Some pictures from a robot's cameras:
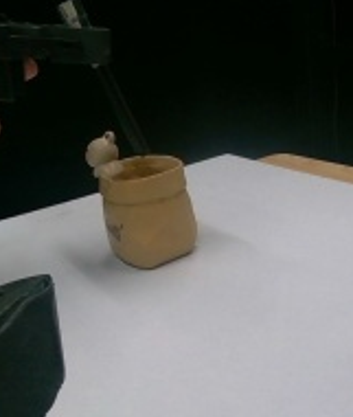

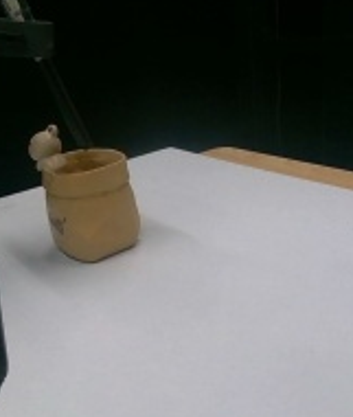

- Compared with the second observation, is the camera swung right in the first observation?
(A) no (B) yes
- A
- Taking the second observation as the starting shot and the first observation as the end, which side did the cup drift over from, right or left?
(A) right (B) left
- B
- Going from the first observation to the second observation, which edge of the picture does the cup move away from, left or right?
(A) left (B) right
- B
